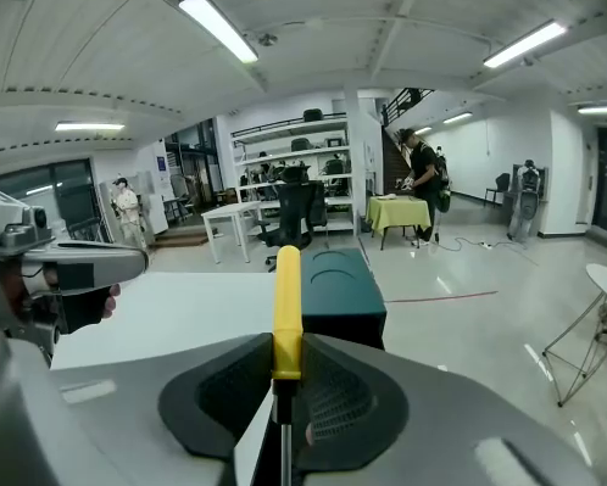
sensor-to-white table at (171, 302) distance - 40.7 cm
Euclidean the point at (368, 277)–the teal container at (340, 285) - 5.9 cm
